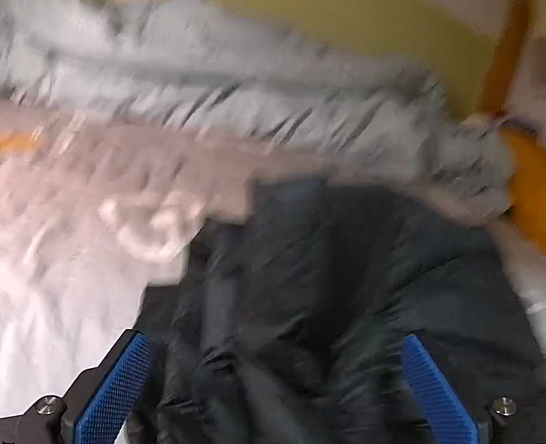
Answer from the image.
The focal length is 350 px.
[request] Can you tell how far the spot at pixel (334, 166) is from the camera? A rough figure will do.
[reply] 0.71 m
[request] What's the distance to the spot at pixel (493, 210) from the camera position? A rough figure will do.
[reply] 0.80 m
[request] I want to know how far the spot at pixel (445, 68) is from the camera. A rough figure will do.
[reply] 1.12 m
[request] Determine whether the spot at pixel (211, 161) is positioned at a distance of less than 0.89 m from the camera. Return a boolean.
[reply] true
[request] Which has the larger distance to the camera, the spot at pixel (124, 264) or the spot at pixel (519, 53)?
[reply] the spot at pixel (519, 53)
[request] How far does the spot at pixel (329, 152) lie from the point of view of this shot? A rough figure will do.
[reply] 0.73 m
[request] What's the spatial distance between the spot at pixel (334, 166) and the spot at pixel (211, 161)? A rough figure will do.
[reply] 0.27 m
